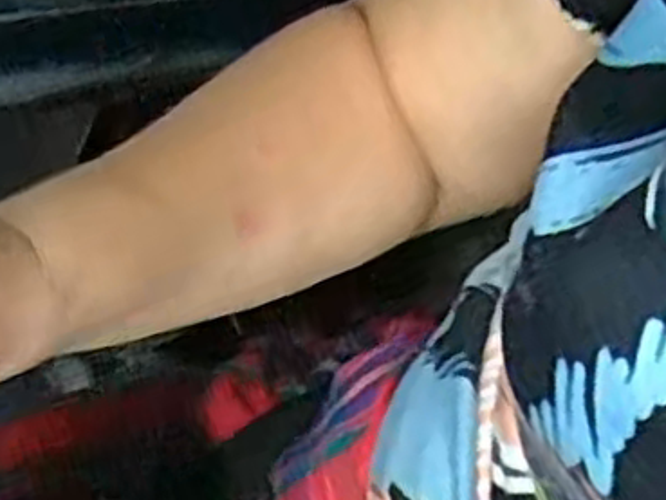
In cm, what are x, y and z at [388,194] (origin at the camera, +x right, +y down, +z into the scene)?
(1.8, -2.0, 38.0)

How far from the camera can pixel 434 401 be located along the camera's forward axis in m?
0.329

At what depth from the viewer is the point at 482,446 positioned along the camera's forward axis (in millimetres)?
314

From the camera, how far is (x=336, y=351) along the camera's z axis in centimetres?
49.8

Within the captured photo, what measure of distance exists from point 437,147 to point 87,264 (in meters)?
0.152

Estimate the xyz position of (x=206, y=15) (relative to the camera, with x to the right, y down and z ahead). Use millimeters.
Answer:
(-65, -123, 547)

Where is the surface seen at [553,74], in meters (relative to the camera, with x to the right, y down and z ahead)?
(0.060, -0.050, 0.314)

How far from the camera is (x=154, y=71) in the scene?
0.553m

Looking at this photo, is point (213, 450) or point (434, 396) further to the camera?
point (213, 450)

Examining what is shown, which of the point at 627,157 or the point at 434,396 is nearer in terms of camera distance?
the point at 627,157

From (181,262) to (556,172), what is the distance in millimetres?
105

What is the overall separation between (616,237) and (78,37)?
35.2 cm

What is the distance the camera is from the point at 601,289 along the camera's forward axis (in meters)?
0.245

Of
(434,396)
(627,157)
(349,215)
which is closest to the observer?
(627,157)

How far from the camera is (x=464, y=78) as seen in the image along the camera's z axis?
343 mm

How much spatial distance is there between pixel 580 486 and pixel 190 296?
0.124m

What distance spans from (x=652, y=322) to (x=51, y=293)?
0.134 meters

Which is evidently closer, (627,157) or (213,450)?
(627,157)

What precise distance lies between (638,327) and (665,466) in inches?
1.09

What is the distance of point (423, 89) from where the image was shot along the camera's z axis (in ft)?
1.182

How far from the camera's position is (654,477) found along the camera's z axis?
0.774 ft

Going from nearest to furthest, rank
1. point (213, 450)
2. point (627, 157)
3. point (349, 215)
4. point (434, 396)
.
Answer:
point (627, 157) → point (434, 396) → point (349, 215) → point (213, 450)

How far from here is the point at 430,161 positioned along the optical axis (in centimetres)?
38.8
